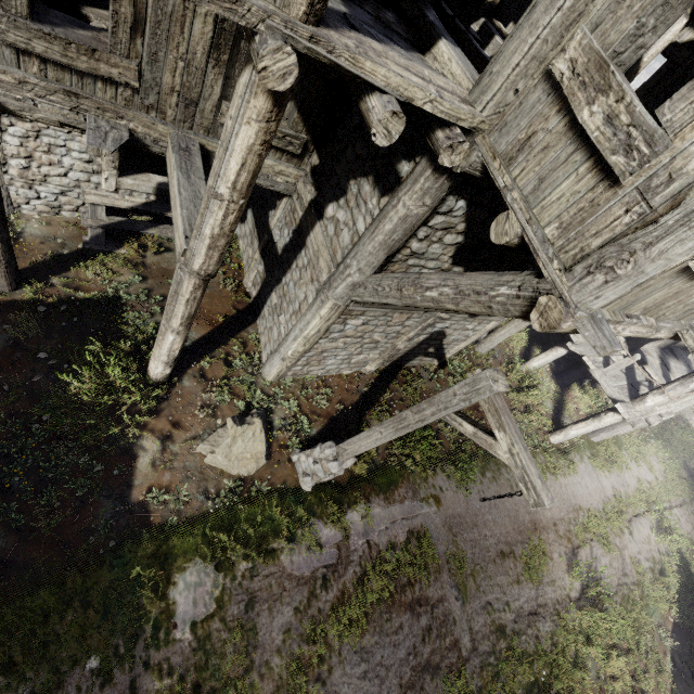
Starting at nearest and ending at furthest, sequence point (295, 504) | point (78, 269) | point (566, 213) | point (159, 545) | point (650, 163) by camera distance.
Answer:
point (650, 163), point (566, 213), point (159, 545), point (295, 504), point (78, 269)

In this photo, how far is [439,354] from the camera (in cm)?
984

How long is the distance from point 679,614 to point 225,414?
14552mm

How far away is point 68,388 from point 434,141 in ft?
22.1

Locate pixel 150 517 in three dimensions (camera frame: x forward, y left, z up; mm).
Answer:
(5957, 3379, -2932)

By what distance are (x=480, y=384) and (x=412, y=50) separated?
3.88 metres

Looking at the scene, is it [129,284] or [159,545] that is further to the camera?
[129,284]

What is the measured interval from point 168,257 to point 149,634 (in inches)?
297

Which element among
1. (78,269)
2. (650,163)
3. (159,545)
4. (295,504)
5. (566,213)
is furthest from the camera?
(78,269)

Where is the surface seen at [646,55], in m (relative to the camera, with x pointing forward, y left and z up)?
(6.16, -5.32, 5.17)

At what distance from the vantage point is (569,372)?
42.9 ft

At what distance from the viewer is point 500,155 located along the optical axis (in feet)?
11.5

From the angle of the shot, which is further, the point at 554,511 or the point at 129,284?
the point at 554,511

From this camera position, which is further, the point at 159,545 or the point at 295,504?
the point at 295,504

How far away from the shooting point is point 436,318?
7266mm

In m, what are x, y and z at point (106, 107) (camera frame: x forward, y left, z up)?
(4.77, 3.30, 3.29)

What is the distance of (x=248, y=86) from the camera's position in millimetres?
2811

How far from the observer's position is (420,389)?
9.81 metres

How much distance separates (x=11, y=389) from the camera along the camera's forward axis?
240 inches

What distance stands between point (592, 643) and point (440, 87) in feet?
38.8

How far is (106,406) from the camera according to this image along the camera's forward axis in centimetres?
632

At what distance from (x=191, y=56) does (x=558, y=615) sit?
12.6m

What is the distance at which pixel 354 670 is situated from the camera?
589cm
